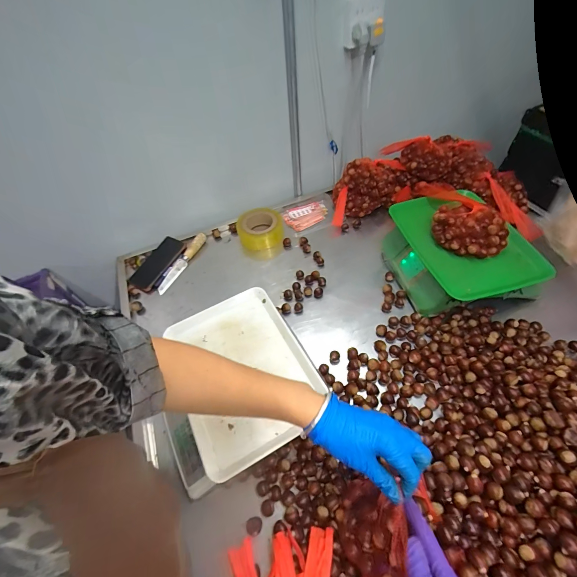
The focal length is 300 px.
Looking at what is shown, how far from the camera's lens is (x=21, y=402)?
0.563ft

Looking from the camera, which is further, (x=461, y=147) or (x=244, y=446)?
(x=461, y=147)

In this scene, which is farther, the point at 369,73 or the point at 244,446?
the point at 369,73

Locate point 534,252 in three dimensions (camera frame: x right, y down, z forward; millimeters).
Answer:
(480, -70, 585)

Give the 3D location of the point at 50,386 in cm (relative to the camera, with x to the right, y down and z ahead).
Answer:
(-15.4, 6.3, 19.3)

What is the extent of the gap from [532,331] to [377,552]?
497mm

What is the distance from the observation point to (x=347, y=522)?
0.406 meters

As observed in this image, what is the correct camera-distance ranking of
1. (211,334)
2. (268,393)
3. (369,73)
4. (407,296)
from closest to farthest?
(268,393) < (211,334) < (407,296) < (369,73)

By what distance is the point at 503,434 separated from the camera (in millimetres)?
474

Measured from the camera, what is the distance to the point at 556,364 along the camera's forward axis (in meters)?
0.548

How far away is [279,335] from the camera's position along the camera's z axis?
55.1cm

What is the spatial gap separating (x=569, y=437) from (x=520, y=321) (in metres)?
0.235

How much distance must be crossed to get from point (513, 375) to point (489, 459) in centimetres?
15.2

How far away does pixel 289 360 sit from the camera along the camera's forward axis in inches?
20.61

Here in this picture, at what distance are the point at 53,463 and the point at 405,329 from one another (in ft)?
1.924

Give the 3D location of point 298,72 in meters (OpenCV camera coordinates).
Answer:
(0.025, -0.560, 0.775)

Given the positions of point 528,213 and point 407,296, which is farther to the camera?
point 528,213

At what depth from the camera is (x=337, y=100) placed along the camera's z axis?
0.868 metres

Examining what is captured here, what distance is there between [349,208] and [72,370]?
2.462ft

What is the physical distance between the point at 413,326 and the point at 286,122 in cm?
66.8

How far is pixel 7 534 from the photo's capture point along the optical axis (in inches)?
5.90

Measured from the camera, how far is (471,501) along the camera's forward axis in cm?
41.5

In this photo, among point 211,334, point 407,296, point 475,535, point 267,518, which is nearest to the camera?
point 475,535
